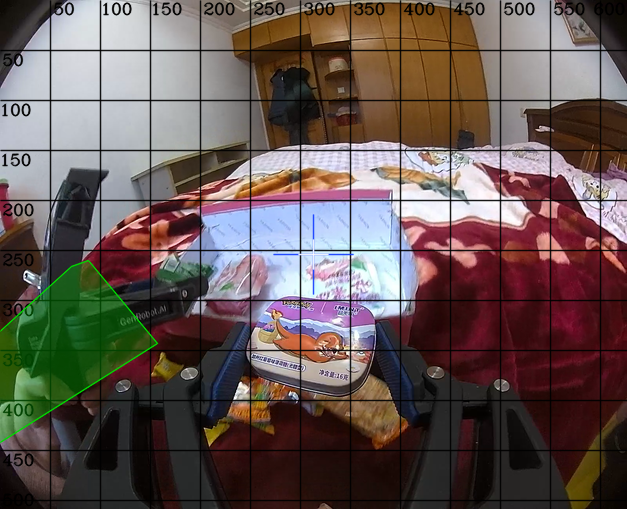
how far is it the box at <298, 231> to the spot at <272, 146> about 3.493 m
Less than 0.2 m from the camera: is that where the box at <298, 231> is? no
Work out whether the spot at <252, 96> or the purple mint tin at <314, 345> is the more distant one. the spot at <252, 96>
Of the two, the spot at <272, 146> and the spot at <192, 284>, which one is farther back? the spot at <272, 146>
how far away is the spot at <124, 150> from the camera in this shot about 1.131 m
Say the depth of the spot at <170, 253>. about 0.424 m
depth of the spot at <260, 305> about 0.268 m
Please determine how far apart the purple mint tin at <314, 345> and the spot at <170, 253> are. about 0.437 m
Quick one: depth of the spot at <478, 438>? about 0.049 m
